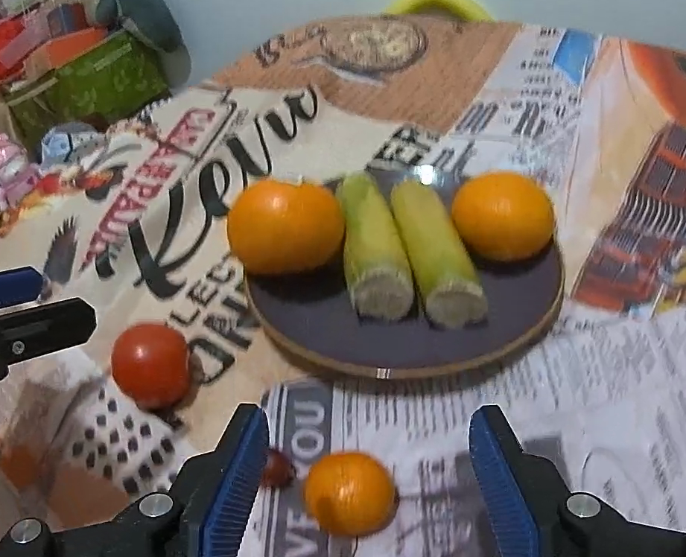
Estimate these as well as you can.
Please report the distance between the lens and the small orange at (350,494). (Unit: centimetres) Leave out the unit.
16.9
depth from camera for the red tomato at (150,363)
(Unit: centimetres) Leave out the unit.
22.5
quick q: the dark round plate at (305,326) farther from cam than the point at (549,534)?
Yes.
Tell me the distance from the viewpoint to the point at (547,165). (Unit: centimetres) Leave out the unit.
34.2
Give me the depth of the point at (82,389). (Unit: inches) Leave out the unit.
10.2
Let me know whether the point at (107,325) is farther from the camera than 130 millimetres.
Yes.
